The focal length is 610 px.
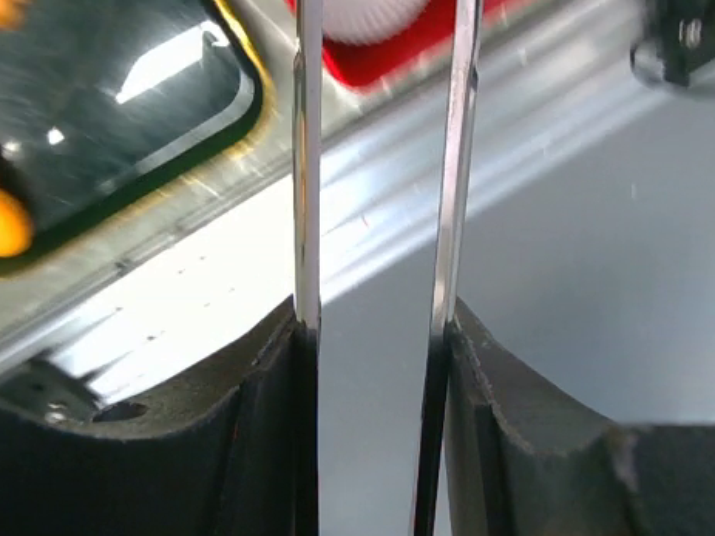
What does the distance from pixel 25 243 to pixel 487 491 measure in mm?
312

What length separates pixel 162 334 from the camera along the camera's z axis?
1.266 feet

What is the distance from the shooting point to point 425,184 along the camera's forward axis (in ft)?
1.20

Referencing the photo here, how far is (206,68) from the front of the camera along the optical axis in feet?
0.97

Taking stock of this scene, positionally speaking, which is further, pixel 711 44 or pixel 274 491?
pixel 711 44

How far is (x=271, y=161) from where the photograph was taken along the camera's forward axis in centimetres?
33.5

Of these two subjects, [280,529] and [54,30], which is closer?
[280,529]

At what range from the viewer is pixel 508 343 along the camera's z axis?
0.46m

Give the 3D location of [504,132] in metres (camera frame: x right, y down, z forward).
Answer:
(0.089, -0.082, 0.356)

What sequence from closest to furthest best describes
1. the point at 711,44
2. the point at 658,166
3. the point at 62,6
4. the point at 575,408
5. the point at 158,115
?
1. the point at 575,408
2. the point at 62,6
3. the point at 158,115
4. the point at 711,44
5. the point at 658,166

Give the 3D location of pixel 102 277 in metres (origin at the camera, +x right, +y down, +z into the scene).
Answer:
(-0.144, 0.005, 0.354)

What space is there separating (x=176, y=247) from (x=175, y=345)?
0.237ft

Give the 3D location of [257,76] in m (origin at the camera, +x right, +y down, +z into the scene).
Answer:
(-0.050, -0.096, 0.301)

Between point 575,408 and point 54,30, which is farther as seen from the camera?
point 54,30

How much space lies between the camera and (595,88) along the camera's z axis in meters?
0.35

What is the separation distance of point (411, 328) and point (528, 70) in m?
0.19

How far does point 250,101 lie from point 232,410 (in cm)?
25.4

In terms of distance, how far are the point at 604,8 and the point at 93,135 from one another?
28.2 centimetres

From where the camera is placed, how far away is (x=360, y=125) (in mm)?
334

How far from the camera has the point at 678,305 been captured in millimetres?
489

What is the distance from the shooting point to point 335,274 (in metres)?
0.39

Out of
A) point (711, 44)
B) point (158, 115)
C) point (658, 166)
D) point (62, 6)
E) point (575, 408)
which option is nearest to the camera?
point (575, 408)

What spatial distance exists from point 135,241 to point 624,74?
304 millimetres
